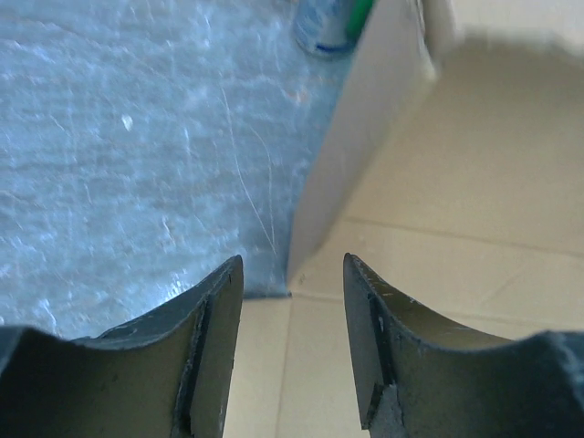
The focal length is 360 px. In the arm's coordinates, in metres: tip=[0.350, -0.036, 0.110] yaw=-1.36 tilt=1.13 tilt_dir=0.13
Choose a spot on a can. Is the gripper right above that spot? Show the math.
Can: at (321, 20)
Spot straight below the gripper: (270, 284)
Offset right in the image ≈ 0.029 m
Offset up in the image ≈ 0.176 m
Image right, in the arm's axes = (cos(yaw), sin(yaw)) = (cos(-1.36), sin(-1.36)) = (0.209, -0.978)
Image up, in the arm's axes = (-sin(yaw), cos(yaw)) = (0.978, 0.209)
Move = offset right * image right + offset up * image up = 0.029 * (0.209, -0.978) + 0.176 * (0.978, 0.209) = (0.178, 0.008) m
New position = tip + move = (0.350, -0.036) + (0.178, 0.008) = (0.528, -0.028) m
Distance to move = sqrt(0.178^2 + 0.008^2) = 0.178 m
Lined up (within 0.02 m)? 0.178 >= 0.02, so no
